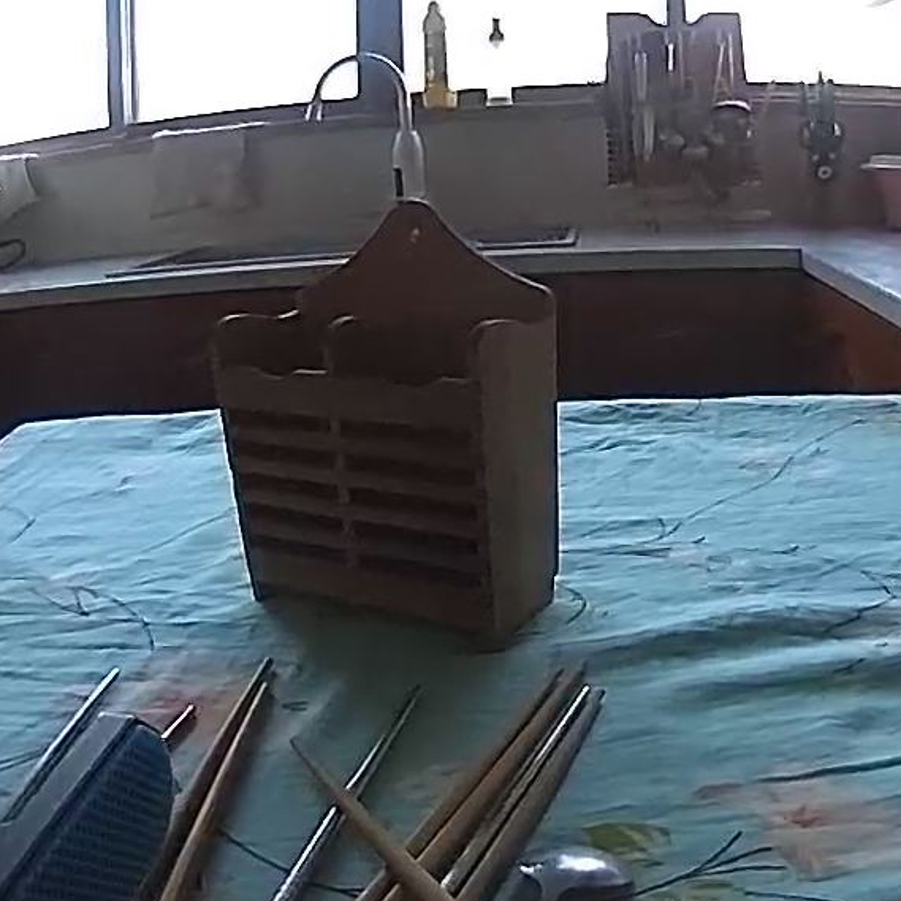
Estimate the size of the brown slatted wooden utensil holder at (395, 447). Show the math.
Real size ≈ 18.7 cm
Edges: (383, 217), (383, 615)
Size in pixels = 615 − 217 = 398 px
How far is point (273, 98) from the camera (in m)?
2.09
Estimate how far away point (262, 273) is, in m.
1.45
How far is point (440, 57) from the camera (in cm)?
187.8
